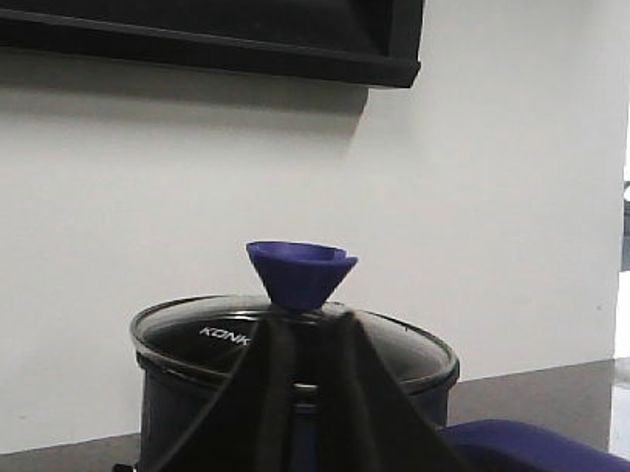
What's nearer the camera in this picture, point x=571, y=342 or point x=288, y=92?
Answer: point x=288, y=92
Report the point-to-point distance between point x=571, y=342 and point x=288, y=92. Report lengths in m.
Answer: 0.470
Need depth of point x=500, y=375 from the camera. Report lengths in m.
Answer: 0.852
